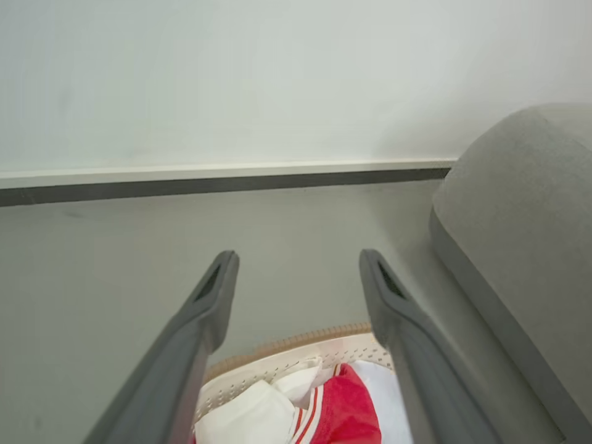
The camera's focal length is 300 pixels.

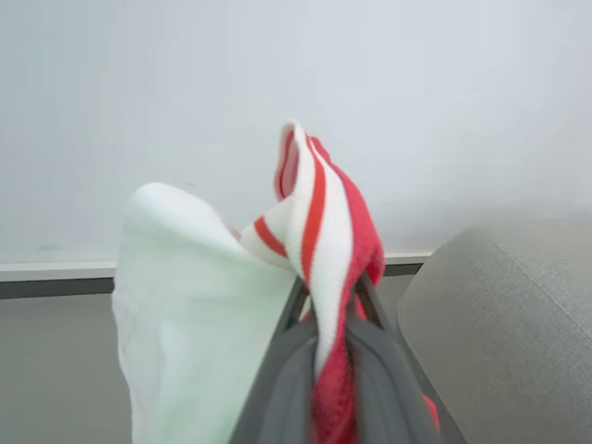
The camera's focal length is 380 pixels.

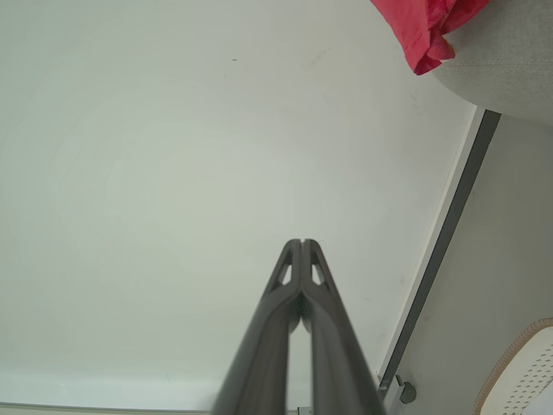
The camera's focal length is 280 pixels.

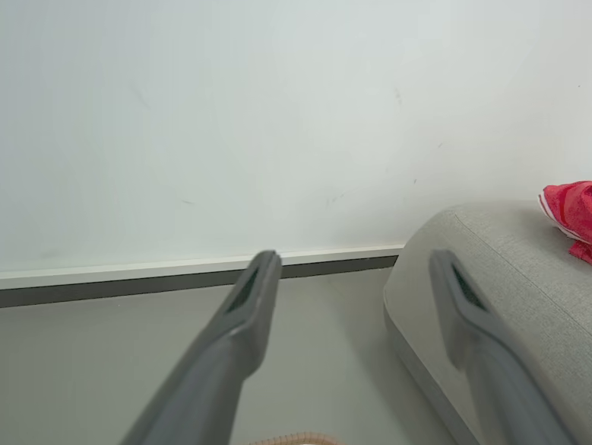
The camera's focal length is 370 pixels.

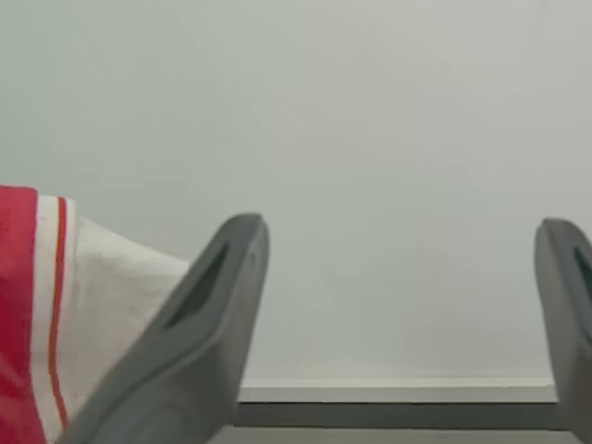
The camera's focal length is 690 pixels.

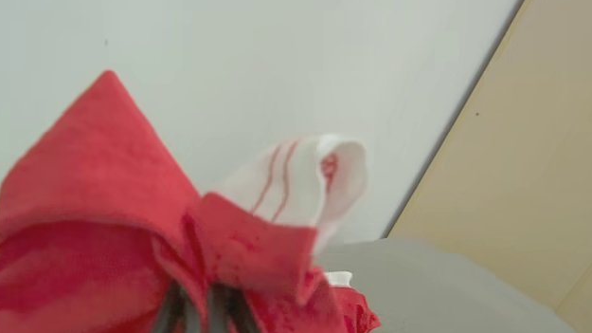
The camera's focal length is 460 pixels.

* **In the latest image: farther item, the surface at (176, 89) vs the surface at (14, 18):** surface at (176, 89)
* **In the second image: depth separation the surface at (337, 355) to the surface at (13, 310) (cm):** 52.4
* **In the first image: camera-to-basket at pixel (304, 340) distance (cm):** 30.9
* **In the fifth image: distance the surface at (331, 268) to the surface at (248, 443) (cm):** 26.4
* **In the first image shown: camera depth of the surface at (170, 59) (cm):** 44.7
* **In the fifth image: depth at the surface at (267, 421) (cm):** 87.5
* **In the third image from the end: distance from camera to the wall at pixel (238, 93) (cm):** 58.6
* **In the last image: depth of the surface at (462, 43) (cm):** 155.2
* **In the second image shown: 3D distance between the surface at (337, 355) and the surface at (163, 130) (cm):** 51.8
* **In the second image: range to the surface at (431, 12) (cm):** 54.4
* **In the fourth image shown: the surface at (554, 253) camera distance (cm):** 47.0
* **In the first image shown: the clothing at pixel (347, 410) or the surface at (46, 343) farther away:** surface at (46, 343)
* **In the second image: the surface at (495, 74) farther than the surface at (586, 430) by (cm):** 28.8
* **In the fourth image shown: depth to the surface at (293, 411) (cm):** 58.7
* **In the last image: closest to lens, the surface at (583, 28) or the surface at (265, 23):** surface at (265, 23)
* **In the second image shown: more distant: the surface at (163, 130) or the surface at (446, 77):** surface at (446, 77)
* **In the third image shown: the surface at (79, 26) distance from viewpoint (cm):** 55.8
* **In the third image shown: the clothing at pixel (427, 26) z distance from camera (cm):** 20.4
